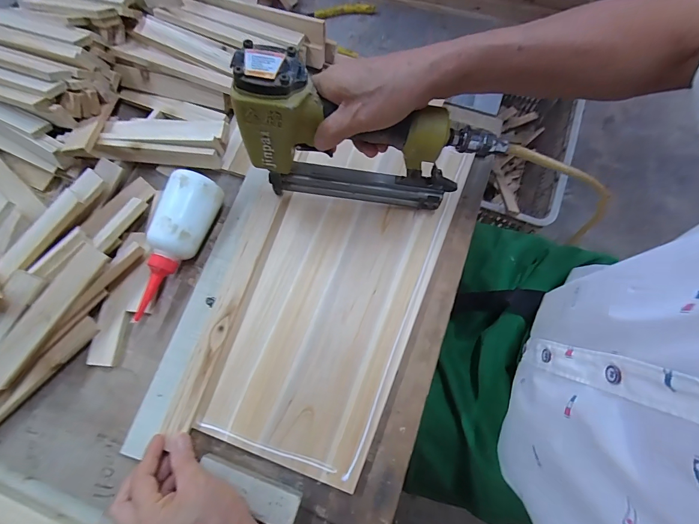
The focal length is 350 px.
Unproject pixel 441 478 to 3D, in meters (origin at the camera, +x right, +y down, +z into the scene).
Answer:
(0.116, 0.274, 0.439)

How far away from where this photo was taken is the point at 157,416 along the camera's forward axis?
1.168 feet

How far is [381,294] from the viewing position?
41.8 cm

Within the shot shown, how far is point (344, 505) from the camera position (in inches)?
13.61

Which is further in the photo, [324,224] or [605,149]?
[605,149]

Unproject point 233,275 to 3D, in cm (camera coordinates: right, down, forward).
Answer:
(-13.4, 1.6, 40.0)

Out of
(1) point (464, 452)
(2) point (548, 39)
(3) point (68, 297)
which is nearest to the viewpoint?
(2) point (548, 39)

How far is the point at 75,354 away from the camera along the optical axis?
384 mm

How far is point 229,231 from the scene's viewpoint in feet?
1.381

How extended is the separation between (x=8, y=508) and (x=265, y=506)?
0.877 ft

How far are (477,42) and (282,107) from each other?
160 millimetres

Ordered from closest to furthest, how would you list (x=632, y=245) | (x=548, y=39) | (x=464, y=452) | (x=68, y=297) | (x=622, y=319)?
(x=622, y=319), (x=548, y=39), (x=68, y=297), (x=464, y=452), (x=632, y=245)

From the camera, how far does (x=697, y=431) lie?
0.172 metres

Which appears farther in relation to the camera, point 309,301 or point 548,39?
point 309,301

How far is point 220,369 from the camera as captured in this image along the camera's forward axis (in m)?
0.369

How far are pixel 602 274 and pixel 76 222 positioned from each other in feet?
1.740

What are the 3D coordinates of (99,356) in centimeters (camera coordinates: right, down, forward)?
(-27.5, 10.3, 38.1)

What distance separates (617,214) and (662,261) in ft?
4.066

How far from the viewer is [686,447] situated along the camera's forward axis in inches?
6.85

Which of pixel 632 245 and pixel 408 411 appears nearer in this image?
pixel 408 411

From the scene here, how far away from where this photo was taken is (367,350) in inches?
15.42

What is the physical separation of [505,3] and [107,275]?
661 millimetres

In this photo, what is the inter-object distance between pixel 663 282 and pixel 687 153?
138.0cm
